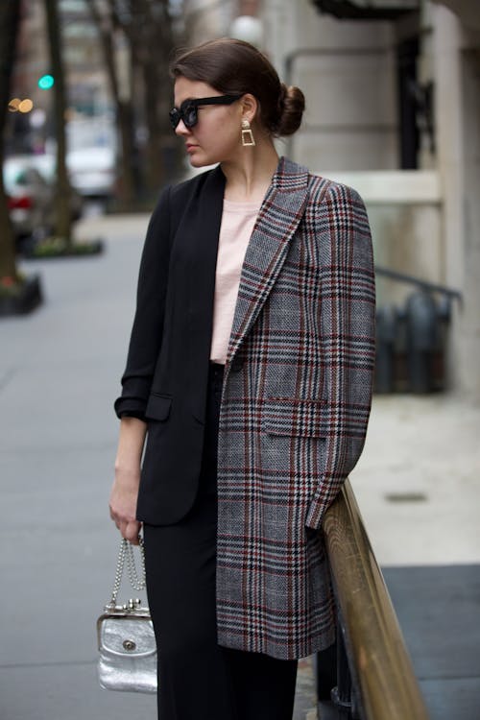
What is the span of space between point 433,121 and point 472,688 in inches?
274

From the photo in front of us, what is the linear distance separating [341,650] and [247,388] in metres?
0.68

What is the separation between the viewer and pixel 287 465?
2.59 m

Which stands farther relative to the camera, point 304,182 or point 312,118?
point 312,118

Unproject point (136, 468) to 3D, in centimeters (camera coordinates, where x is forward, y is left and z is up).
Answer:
(280, 23, -25)

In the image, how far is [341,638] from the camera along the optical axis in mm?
2734

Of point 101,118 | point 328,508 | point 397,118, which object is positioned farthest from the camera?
point 101,118

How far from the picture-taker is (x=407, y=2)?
11.4 metres

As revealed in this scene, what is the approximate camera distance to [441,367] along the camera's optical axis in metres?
9.34

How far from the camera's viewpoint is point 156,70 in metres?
38.5

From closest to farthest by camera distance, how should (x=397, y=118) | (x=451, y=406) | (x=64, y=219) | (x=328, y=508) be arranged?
(x=328, y=508) < (x=451, y=406) < (x=397, y=118) < (x=64, y=219)

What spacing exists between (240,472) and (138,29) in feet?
111

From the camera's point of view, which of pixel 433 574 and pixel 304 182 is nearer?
pixel 304 182

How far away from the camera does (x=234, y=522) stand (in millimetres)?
2654

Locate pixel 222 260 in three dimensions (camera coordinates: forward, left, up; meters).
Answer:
(2.68, 0.04, 0.22)

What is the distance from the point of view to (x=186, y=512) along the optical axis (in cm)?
266

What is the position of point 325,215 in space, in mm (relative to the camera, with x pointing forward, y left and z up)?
(2621, -182, 305)

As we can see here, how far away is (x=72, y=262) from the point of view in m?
20.0

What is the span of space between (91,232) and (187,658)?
24.3 meters

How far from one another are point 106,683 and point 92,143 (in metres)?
51.5

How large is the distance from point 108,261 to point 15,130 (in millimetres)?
37148

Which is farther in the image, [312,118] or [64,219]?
[64,219]

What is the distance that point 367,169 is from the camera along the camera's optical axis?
45.8 ft
